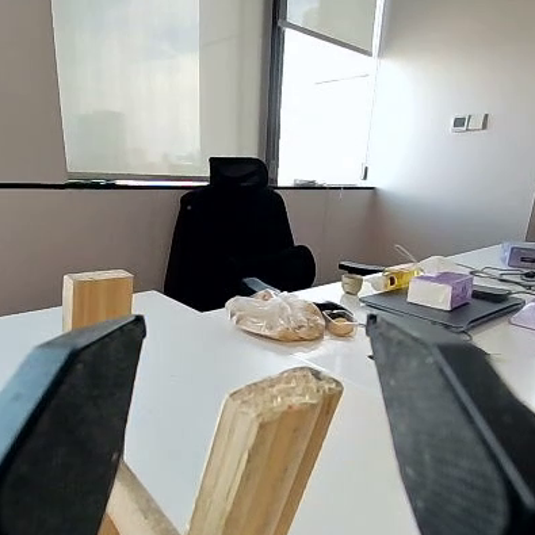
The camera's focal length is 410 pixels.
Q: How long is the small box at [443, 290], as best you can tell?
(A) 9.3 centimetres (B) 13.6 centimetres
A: (B) 13.6 centimetres
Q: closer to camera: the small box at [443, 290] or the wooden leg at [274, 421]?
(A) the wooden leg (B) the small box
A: (A) the wooden leg
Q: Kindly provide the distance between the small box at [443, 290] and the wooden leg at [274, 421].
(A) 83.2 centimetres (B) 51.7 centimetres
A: (A) 83.2 centimetres
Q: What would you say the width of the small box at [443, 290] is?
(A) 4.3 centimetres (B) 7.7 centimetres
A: (B) 7.7 centimetres
